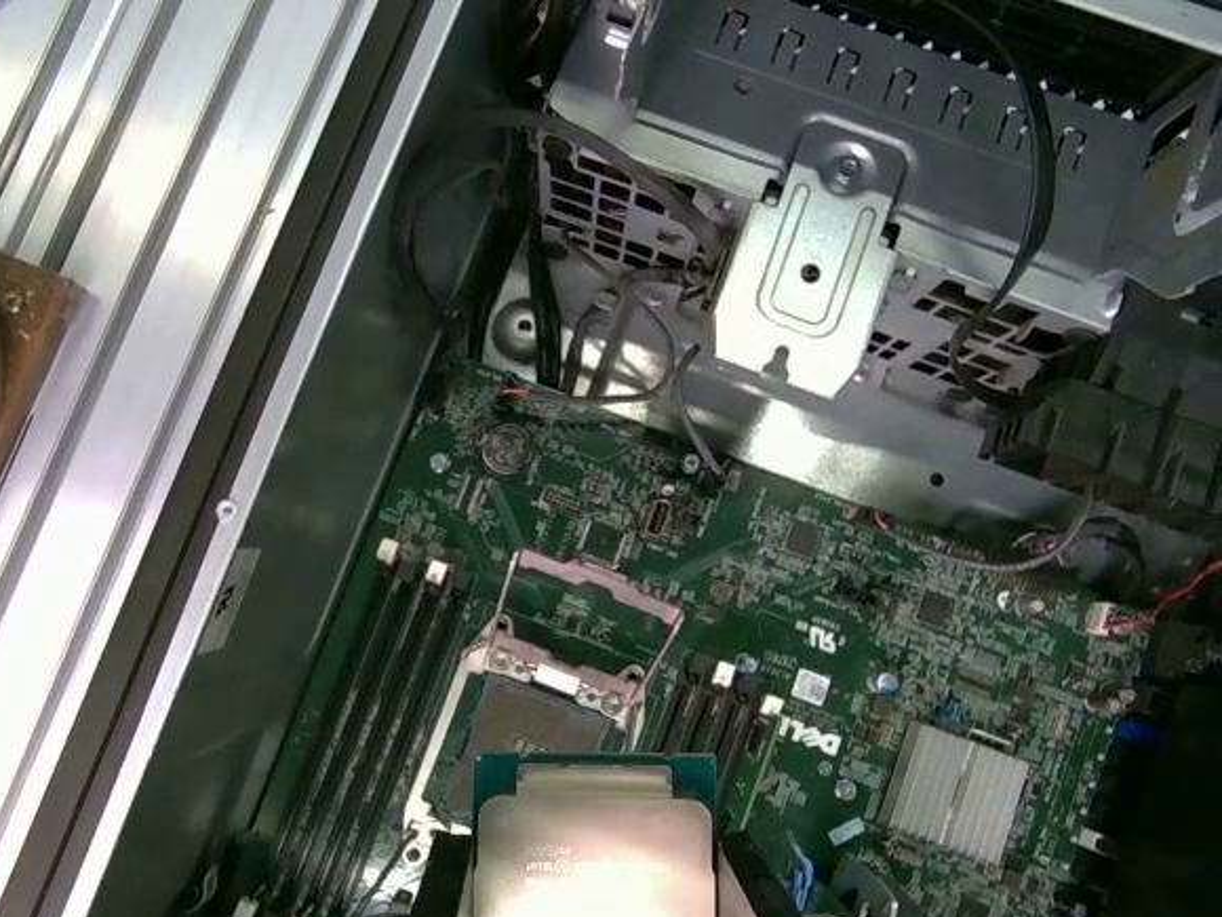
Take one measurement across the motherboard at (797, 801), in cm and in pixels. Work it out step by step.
Real size: about 31.1 cm
Edges: (325, 634), (1082, 902)
Size in the image = sqrt((1082 - 325)^2 + (902 - 634)^2) = 803 px
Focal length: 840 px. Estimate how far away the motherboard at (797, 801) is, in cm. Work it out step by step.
Distance from the camera = focal length * real size / size in the image = 840 * 31.1 / 803 = 32.5 cm
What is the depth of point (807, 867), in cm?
30.7
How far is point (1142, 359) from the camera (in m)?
0.258
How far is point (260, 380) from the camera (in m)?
0.188
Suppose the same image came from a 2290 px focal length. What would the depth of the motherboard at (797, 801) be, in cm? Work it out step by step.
Distance from the camera = focal length * real size / size in the image = 2290 * 31.1 / 803 = 88.7 cm
